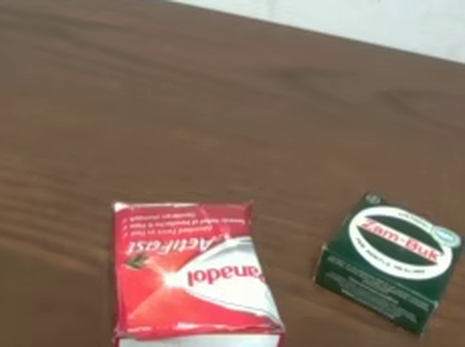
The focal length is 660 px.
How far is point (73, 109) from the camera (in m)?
0.433
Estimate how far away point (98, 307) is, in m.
0.306
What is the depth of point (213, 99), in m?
0.474
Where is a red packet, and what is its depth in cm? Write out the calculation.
Pixel: (199, 325)
Opposite edges: (118, 291), (268, 289)
Size in the image = √((268 − 118)² + (291 − 289)²) = 150 px
Actual size ≈ 6.3 cm
Depth = focal length × actual size / size in the image = 660 × 6.3 / 150 = 27.7 cm
